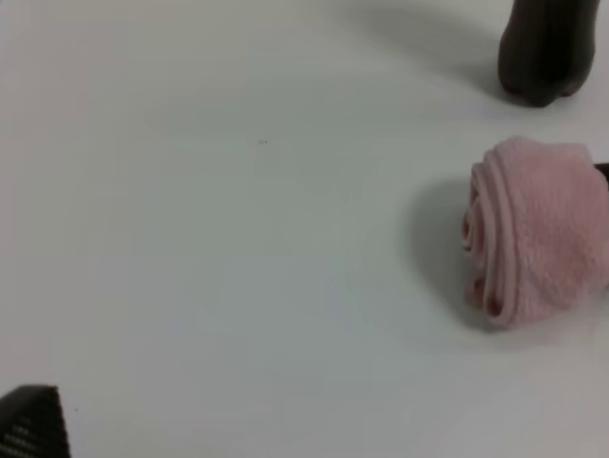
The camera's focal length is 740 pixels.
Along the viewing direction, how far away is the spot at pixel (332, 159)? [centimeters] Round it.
49 centimeters
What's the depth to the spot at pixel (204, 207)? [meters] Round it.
0.47 meters
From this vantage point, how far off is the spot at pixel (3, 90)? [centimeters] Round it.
56 centimeters
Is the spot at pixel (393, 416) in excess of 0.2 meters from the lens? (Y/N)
Y
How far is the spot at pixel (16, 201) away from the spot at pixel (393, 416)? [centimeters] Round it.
28 centimeters
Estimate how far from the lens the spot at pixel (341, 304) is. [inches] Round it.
17 inches
